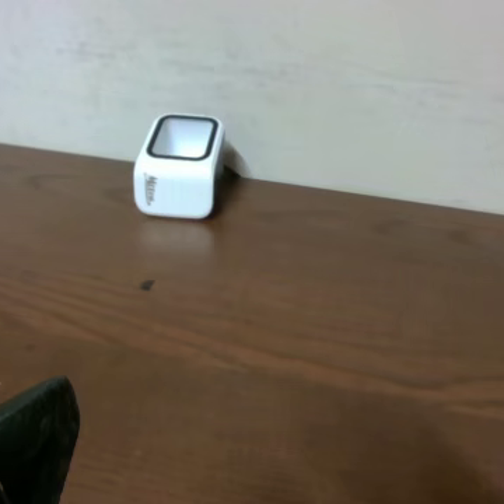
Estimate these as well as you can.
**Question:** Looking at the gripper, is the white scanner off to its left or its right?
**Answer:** That's left.

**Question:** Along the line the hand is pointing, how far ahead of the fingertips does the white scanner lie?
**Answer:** 40.2 cm ahead.

